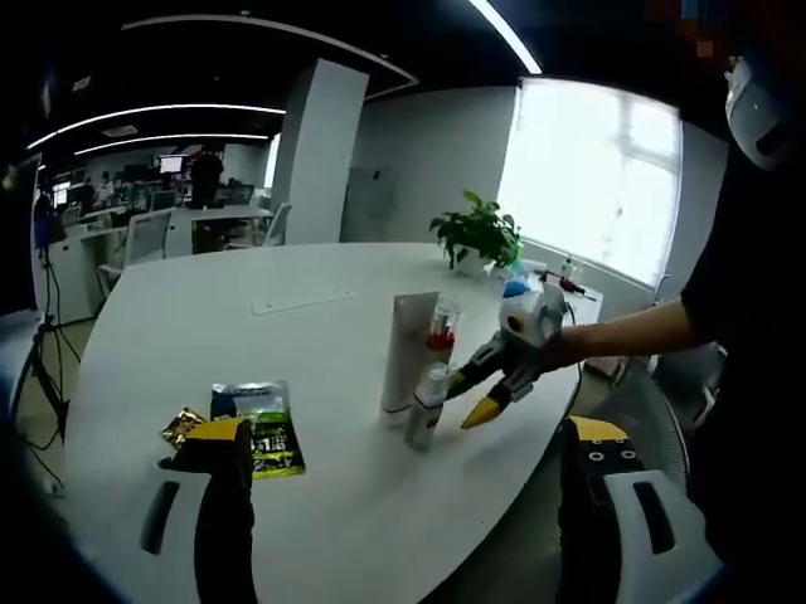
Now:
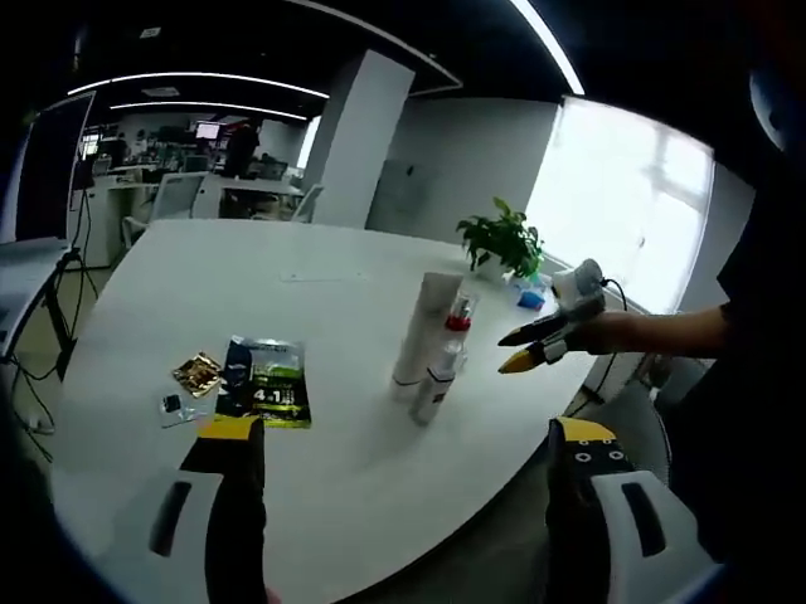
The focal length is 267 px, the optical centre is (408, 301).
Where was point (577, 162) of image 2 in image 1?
[543, 142]
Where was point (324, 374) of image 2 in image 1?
[311, 412]
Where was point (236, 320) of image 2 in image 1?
[216, 365]
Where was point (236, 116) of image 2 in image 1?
[197, 145]
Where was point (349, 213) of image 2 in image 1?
[321, 226]
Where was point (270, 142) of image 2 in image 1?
[235, 166]
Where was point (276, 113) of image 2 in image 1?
[237, 136]
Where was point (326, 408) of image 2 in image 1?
[318, 450]
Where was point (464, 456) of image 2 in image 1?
[469, 475]
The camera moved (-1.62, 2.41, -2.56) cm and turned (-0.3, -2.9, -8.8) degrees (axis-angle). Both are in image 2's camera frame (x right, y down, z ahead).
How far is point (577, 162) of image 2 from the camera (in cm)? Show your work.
Match in image 1: (543, 142)
Lens distortion: too large to triangulate
Depth by eye ≈ 197.3 cm
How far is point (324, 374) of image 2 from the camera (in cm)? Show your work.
Match in image 1: (311, 412)
Lens distortion: too large to triangulate
Depth by eye ≈ 35.3 cm
